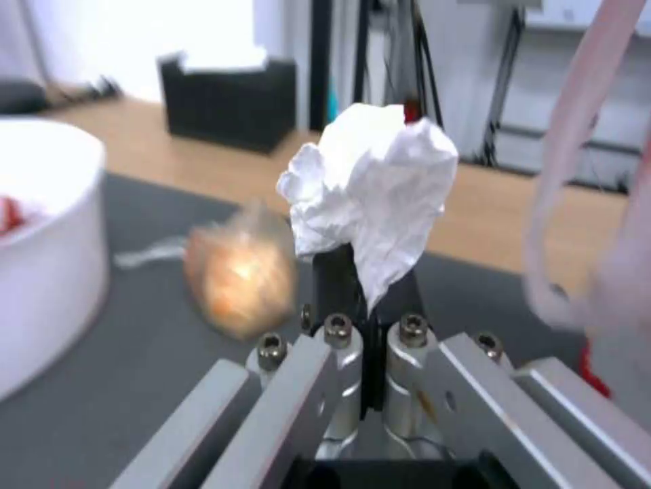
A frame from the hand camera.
How far does the camera sit from pixel [465, 98]?
(A) 1303 mm
(B) 2544 mm
(C) 4970 mm
B
How distant is the black tissue box near [227, 102] from pixel [60, 96]?
(A) 149 mm
(B) 598 mm
(C) 376 mm
(D) 237 mm
C
Estimate how far from the lens pixel [62, 373] is.
(A) 248 mm
(B) 625 mm
(C) 992 mm
(D) 393 mm
A
Depth estimate for pixel [224, 308], please.
(A) 262 mm
(B) 506 mm
A
Determine whether the black tissue box near [227, 102] is positioned at a distance of less than 800 mm from the camera.
(A) No
(B) Yes
B
What depth does the camera see pixel [60, 96] at?
(A) 635 mm
(B) 1075 mm
A
Compare pixel [304, 39] with pixel [224, 340]: which one is closer to the camera?
(A) pixel [224, 340]
(B) pixel [304, 39]
A
